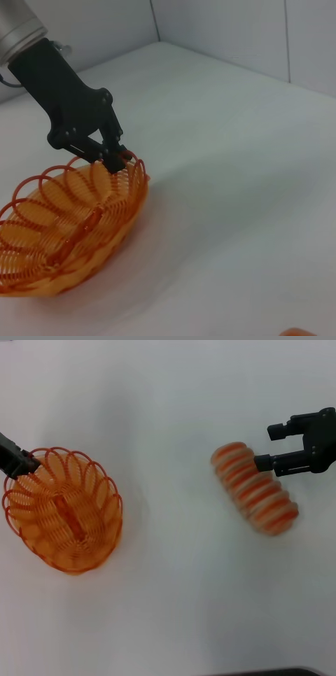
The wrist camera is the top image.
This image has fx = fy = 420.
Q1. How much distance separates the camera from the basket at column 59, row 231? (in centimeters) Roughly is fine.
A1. Roughly 41cm

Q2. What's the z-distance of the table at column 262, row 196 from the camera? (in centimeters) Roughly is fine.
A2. Roughly 40cm

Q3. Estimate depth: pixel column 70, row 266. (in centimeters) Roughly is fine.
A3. Roughly 34cm

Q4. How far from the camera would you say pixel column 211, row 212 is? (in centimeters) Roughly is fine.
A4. Roughly 40cm

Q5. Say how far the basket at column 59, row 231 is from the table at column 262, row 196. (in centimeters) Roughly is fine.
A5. Roughly 20cm

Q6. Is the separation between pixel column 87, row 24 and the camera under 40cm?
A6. No

